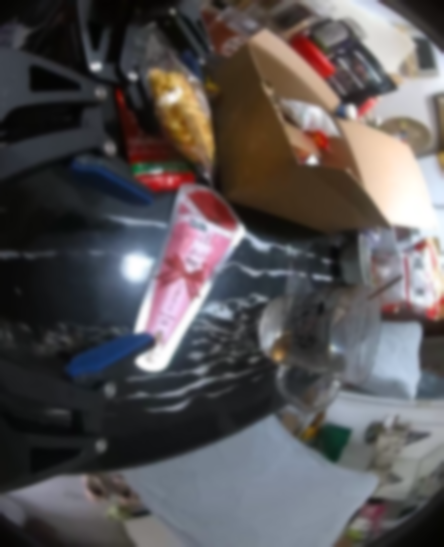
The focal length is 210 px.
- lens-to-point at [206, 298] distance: 0.176 meters
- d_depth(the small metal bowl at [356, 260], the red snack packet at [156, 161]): 0.143 meters
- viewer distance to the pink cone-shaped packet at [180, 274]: 0.154 meters
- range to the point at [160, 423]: 0.137 meters
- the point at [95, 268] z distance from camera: 0.128 meters
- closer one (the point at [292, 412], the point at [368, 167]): the point at [368, 167]
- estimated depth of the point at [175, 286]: 0.152 meters
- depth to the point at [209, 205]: 0.180 meters
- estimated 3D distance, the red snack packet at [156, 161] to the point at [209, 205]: 0.061 meters
